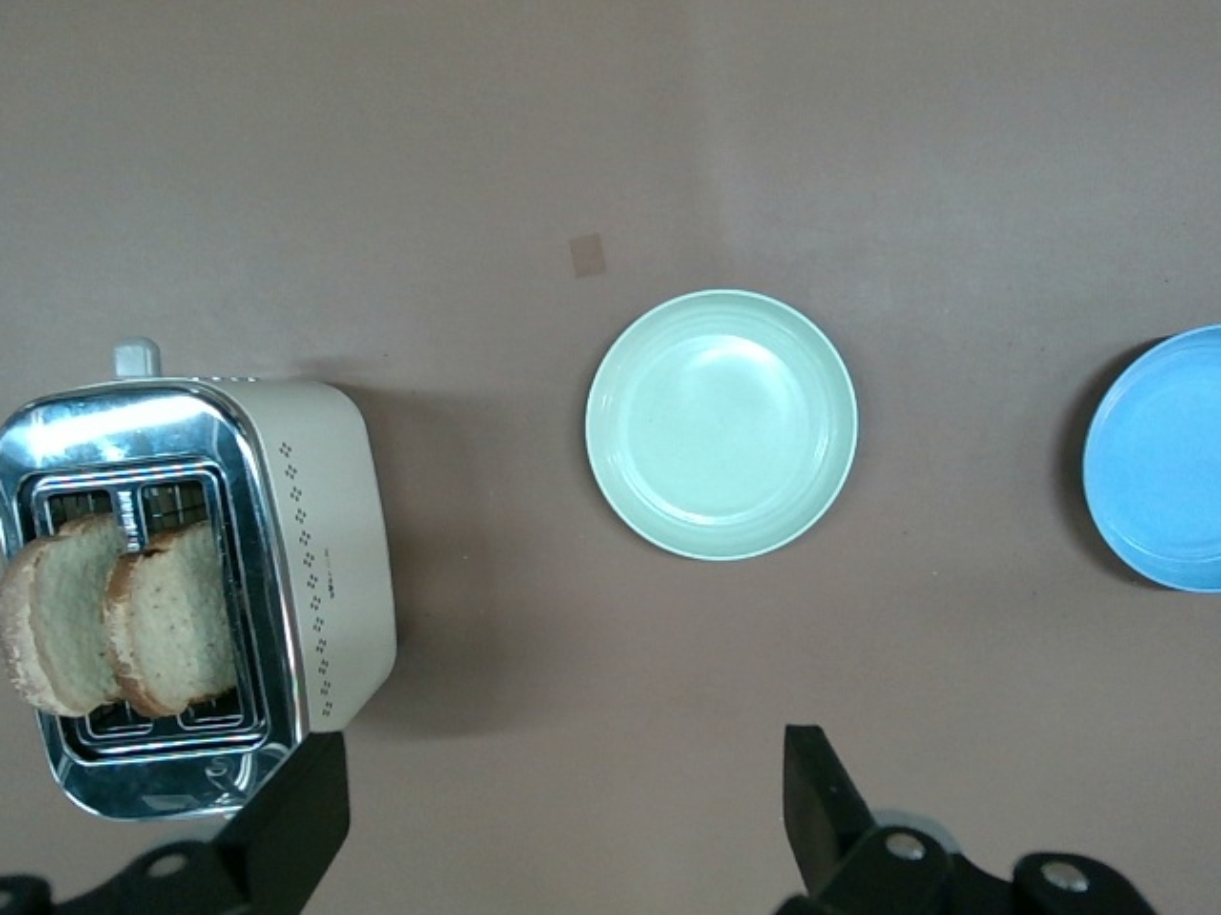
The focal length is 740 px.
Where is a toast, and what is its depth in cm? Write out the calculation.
Position in the image: (113, 620)
Edge pixels: (156, 535), (177, 713)
Size in pixels = √((177 - 156)² + (713 - 535)²) = 179 px
Real size ≈ 9.6 cm
Depth = focal length · real size / size in pixels = 740 · 9.6 / 179 = 39.7 cm
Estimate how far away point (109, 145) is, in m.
0.55
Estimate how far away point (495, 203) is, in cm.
55.1
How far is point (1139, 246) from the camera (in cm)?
54.3
